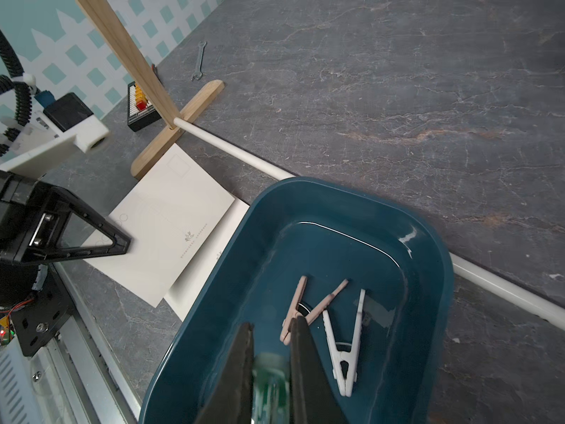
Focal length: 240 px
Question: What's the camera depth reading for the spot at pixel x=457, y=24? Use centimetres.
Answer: 36.6cm.

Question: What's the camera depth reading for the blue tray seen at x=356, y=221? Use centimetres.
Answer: 24.6cm.

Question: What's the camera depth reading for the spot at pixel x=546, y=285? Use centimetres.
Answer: 21.1cm.

